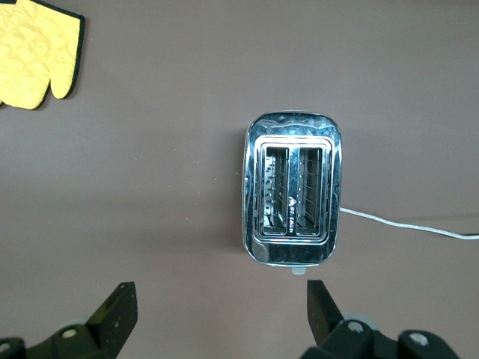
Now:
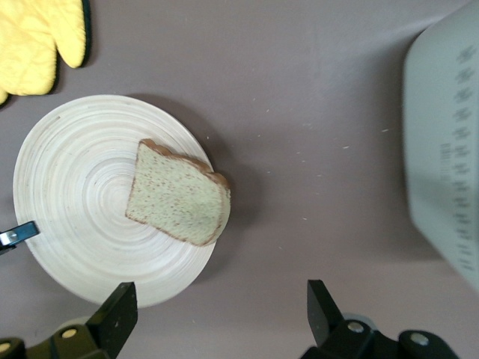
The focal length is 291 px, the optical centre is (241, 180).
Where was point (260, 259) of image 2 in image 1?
[154, 242]
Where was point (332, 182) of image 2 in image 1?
[205, 198]
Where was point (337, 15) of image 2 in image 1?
[219, 108]
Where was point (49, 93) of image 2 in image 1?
[33, 109]
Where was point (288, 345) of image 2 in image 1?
[163, 308]
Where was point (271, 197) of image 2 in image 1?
[168, 201]
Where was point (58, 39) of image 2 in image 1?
[53, 80]
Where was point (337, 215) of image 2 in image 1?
[205, 218]
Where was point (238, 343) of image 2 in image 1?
hidden
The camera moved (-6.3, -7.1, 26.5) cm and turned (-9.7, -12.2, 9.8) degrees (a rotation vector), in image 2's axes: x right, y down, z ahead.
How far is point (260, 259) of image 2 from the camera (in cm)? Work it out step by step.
Same point in image 1: (154, 242)
Lens distortion: small
Without the rotation = (154, 242) rotated by (9.7, 12.2, -9.8) degrees = (226, 198)
Parallax in y = 198 - 259 = -61 px
Pixels from centre = 198 - 180 = 18 px
Depth = (focal length * move down - pixels from centre * move ahead) / parallax = (291 * (-7.1) - 18 * 26.5) / (-61) = (-2066.1 - 477) / (-61) = -2543.1 / (-61) = 41.7 cm
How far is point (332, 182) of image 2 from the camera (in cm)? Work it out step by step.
Same point in image 1: (205, 198)
Lens distortion: small
Without the rotation = (205, 198) rotated by (9.7, 12.2, -9.8) degrees = (266, 149)
Parallax in x = 266 - 332 = -66 px
Pixels from centre = 266 - 241 = 25 px
Depth = (focal length * move right - pixels from centre * move ahead) / parallax = (291 * (-6.3) - 25 * 26.5) / (-66) = (-1833.3 - 662.5) / (-66) = -2495.8 / (-66) = 37.8 cm
